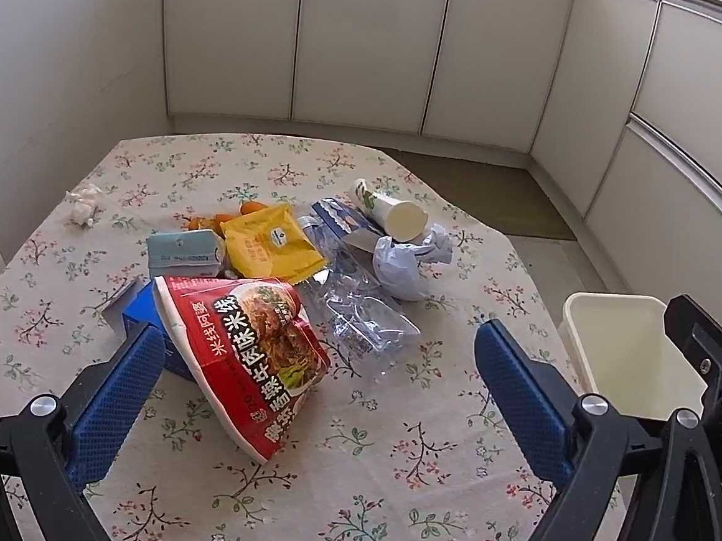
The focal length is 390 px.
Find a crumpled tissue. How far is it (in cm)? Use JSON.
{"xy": [84, 205], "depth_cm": 41.0}
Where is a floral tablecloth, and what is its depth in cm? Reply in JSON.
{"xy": [322, 497], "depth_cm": 21.0}
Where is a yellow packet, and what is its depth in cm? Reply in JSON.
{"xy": [269, 249], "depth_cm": 35.0}
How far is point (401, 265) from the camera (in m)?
0.325
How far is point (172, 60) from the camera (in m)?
1.018
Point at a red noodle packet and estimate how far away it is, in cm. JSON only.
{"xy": [247, 360], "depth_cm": 22.0}
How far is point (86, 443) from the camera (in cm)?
5.9
